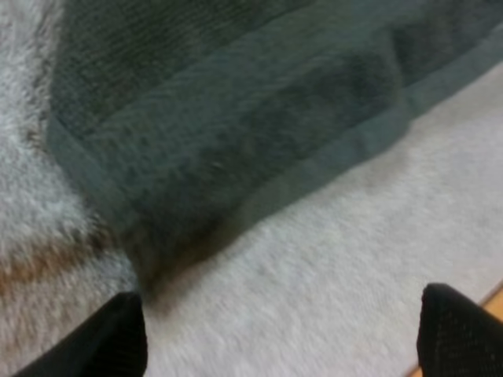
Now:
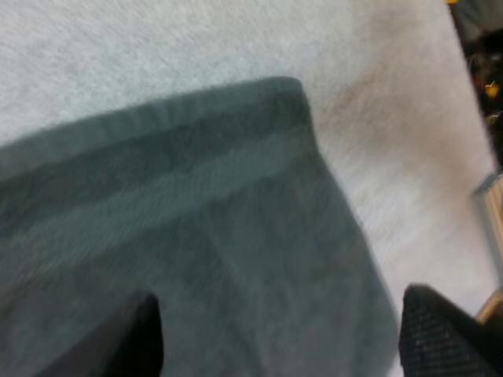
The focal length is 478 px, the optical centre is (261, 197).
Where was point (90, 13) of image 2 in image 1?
out of view
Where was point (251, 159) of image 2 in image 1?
out of view
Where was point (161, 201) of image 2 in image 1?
out of view
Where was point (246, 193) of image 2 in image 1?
out of view
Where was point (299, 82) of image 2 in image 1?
out of view
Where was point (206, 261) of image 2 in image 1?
out of view
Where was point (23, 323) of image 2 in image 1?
out of view
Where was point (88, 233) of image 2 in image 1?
out of view
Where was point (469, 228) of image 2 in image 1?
out of view
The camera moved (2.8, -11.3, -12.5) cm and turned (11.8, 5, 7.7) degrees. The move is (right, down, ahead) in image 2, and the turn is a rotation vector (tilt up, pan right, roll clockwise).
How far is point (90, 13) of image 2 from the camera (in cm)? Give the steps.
Match in image 1: out of view, so can't triangulate
Depth ≈ 27.5 cm
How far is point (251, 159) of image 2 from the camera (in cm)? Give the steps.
Match in image 1: out of view, so can't triangulate
Depth ≈ 34.6 cm
